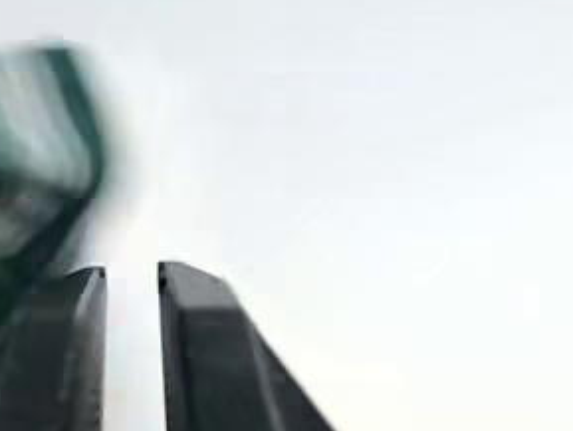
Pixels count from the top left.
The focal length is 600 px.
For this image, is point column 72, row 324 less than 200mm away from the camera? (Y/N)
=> Y
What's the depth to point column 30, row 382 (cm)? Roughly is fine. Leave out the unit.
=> 6
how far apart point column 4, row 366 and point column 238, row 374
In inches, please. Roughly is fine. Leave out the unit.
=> 1
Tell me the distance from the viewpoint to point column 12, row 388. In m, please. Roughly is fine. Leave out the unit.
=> 0.06
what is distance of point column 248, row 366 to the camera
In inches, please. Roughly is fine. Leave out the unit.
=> 3
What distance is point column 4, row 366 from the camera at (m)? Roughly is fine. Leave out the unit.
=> 0.06
